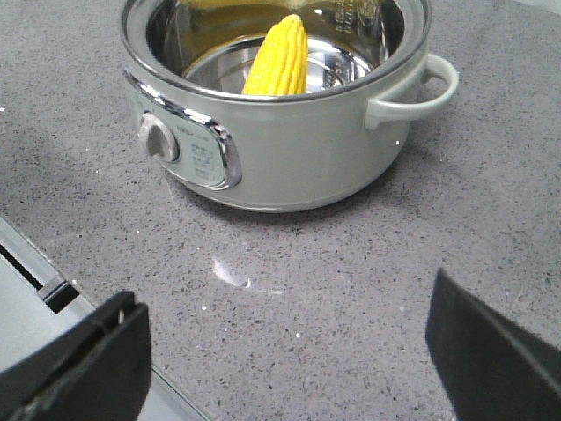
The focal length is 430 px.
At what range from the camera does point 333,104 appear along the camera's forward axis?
276mm

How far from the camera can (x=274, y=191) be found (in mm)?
330

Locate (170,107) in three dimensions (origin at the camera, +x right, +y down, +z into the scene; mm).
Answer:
(-75, -70, 293)

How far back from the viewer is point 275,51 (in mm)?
380

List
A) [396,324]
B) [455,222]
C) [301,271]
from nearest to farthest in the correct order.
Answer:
[396,324], [301,271], [455,222]

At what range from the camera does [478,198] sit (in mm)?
387

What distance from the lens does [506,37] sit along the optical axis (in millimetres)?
542

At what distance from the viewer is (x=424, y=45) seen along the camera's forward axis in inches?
11.93

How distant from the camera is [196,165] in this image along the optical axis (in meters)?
0.317

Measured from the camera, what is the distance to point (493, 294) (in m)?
0.332

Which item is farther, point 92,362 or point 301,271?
point 301,271

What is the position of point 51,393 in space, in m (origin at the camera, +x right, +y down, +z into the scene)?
(-0.038, 0.030, 0.073)

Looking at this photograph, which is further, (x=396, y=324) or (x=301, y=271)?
(x=301, y=271)

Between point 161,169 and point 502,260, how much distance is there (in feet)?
1.012

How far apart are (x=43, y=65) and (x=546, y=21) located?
0.637 meters

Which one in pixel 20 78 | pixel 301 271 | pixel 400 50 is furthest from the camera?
pixel 20 78

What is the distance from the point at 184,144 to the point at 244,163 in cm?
4.5

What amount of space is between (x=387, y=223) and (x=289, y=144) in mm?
130

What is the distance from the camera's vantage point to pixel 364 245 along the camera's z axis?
14.18 inches

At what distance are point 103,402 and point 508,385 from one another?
80mm

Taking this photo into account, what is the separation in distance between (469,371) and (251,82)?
30.2cm

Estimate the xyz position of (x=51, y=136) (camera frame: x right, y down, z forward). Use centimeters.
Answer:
(-23.6, -7.6, 44.8)

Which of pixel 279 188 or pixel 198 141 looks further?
pixel 279 188
